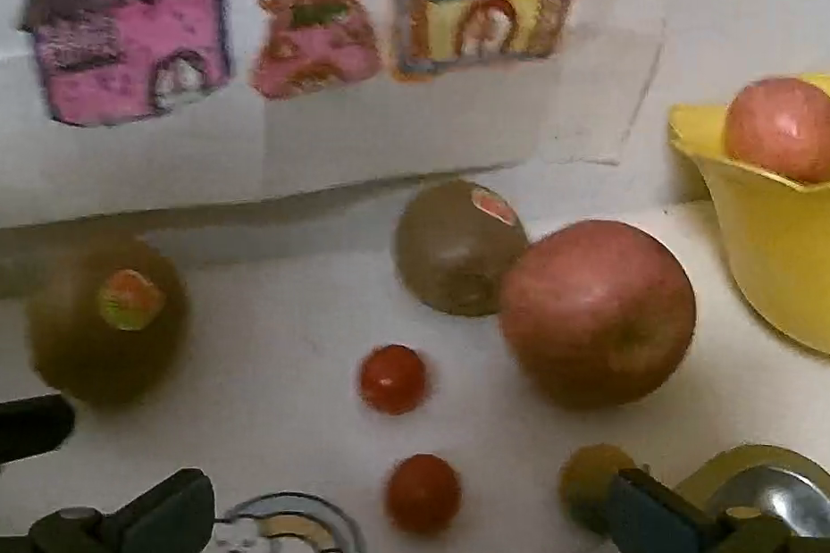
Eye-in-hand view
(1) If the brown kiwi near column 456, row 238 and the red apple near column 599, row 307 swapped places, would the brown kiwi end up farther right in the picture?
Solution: yes
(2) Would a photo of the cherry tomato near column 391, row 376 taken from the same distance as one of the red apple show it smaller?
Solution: yes
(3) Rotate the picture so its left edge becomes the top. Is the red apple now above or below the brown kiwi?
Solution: below
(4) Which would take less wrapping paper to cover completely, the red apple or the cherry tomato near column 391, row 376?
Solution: the cherry tomato
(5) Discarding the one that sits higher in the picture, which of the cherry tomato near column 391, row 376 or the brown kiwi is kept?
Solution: the cherry tomato
